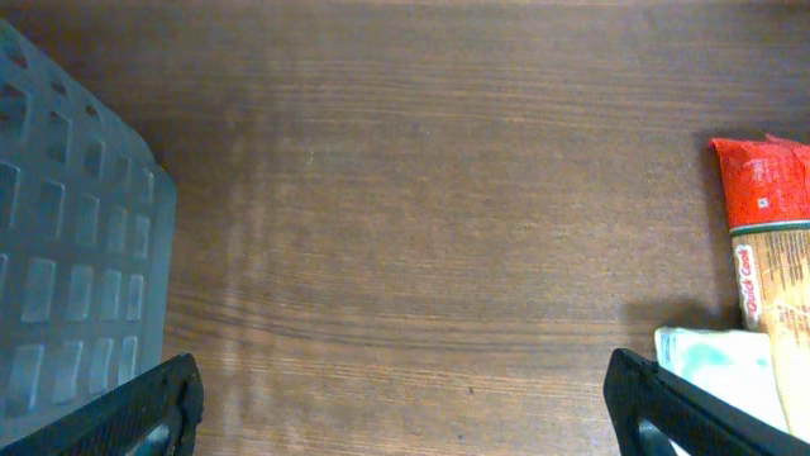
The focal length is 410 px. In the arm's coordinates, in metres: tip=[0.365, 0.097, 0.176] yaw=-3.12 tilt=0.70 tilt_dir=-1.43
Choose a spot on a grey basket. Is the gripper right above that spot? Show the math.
Grey basket: pixel (89, 194)
Spot straight below the gripper: (431, 345)
Error right in the image ≈ -0.177 m
Error up in the image ≈ 0.078 m
Image right, in the arm's axes = (cos(yaw), sin(yaw)) = (cos(-3.12), sin(-3.12)) = (-1.000, -0.022)
Image up, in the arm's axes = (-sin(yaw), cos(yaw)) = (0.022, -1.000)
Move = error right × image right + error up × image up = -0.177 × (-1.000, -0.022) + 0.078 × (0.022, -1.000) = (0.179, -0.074) m
Goal = tip + move = (0.365, 0.097) + (0.179, -0.074) = (0.544, 0.023) m
Length of the move = √(0.179² + (-0.074)²) = 0.194 m
Lined up (within 0.02 m)? 0.194 ≥ 0.02, so no
